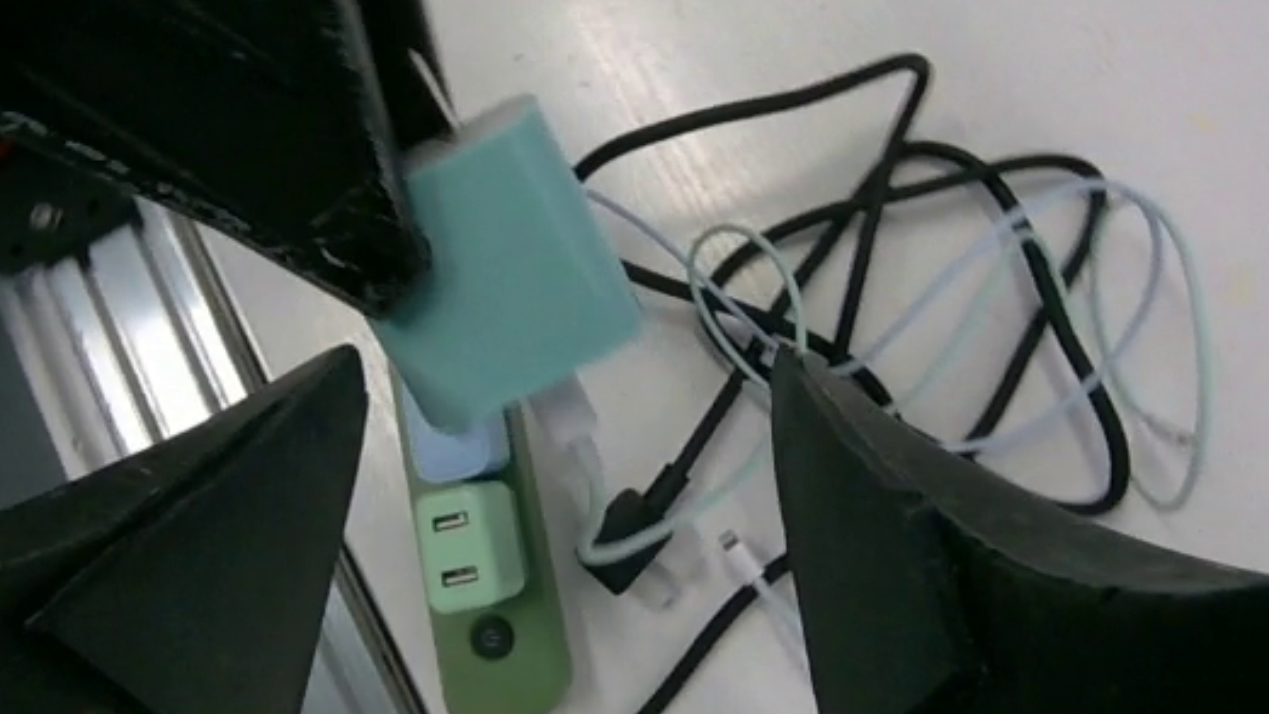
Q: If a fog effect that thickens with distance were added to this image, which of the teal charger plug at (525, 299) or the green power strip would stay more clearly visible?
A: the teal charger plug
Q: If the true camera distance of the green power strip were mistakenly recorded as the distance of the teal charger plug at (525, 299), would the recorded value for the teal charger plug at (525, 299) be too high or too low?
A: too high
